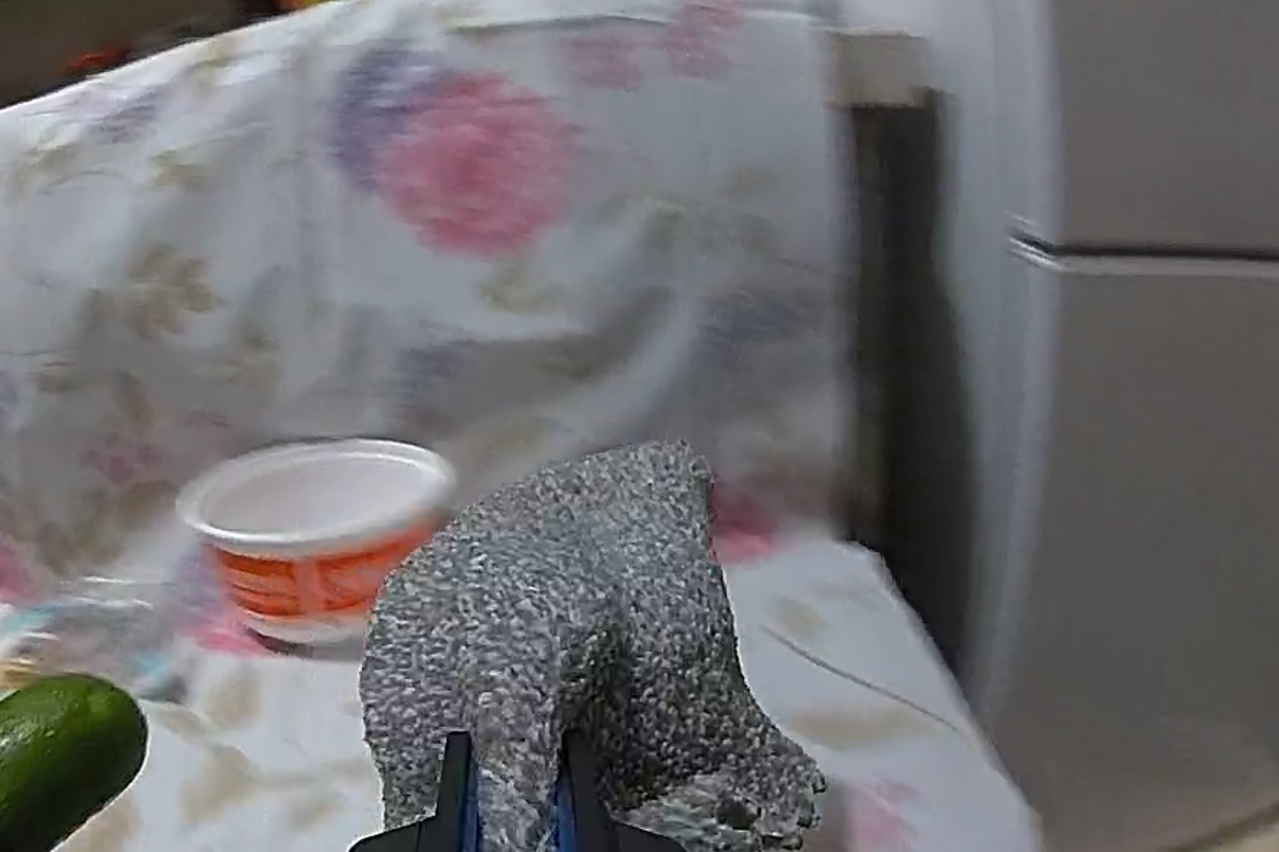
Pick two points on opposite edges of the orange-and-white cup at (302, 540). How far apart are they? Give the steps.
Physical size ≈ 13.8 cm
Edge pixels: (227, 588), (439, 455)
Size in the image = √((439 − 227)² + (588 − 455)²) = 250 px
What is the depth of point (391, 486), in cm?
50.6
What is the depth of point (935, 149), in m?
0.535
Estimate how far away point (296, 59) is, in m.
0.467
